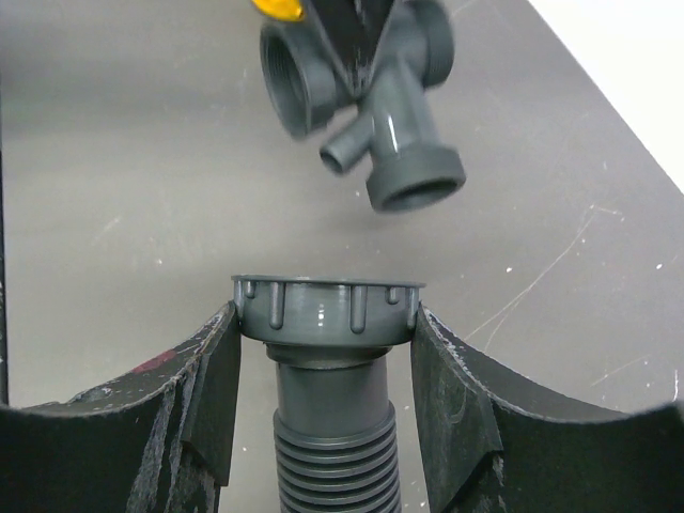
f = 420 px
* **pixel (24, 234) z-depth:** 312 mm.
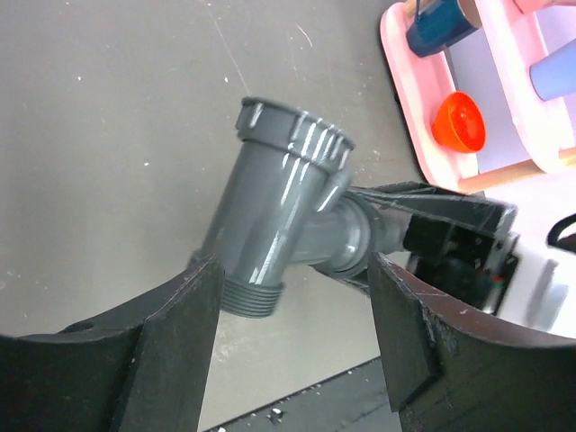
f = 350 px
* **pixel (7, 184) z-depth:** 307 mm.
